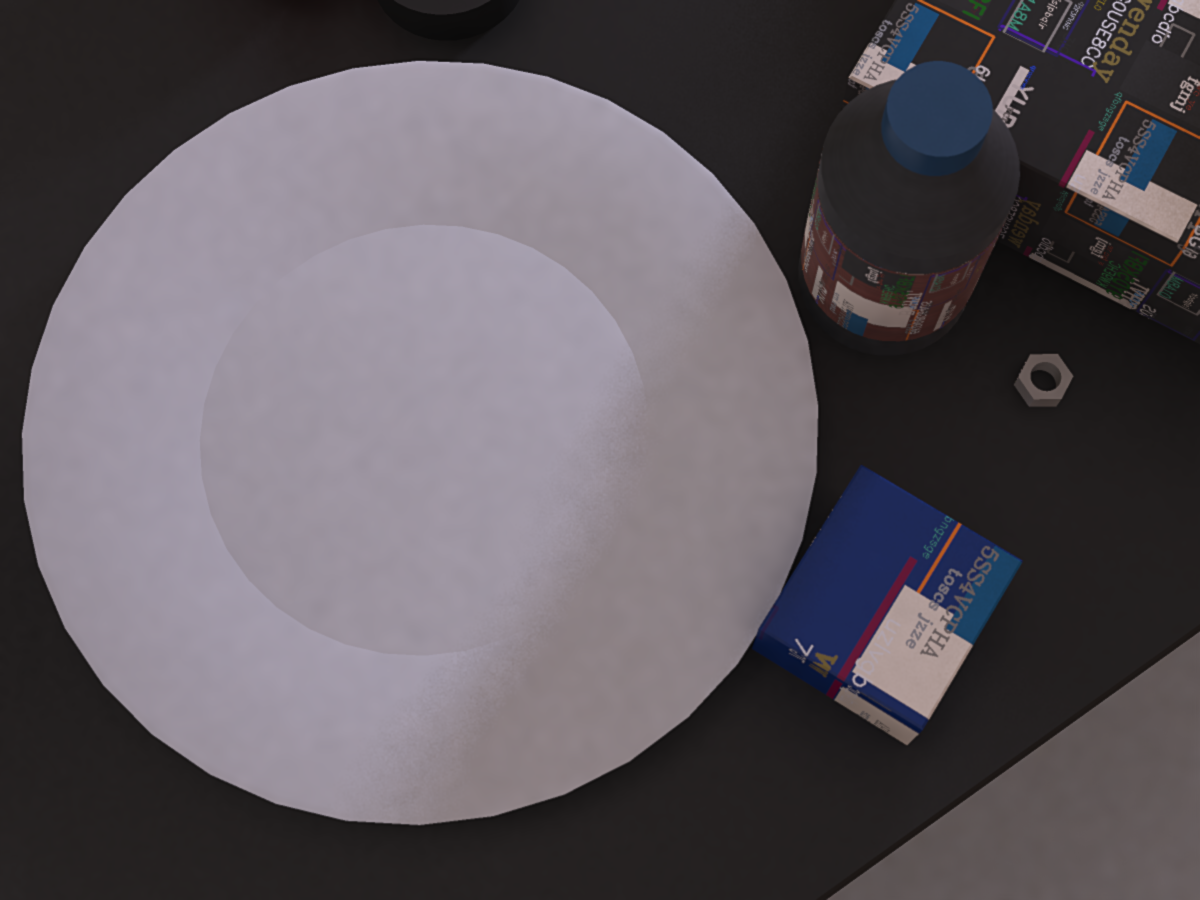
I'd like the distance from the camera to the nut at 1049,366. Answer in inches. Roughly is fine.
25
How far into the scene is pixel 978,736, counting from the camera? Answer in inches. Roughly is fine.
24
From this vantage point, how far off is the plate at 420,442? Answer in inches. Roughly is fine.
25
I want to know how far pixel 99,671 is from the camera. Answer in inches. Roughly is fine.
24
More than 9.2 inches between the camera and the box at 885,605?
yep
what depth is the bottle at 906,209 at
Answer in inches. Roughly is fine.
22
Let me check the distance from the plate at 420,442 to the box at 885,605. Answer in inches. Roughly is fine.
7
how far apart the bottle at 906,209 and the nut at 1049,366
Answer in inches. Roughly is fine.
5
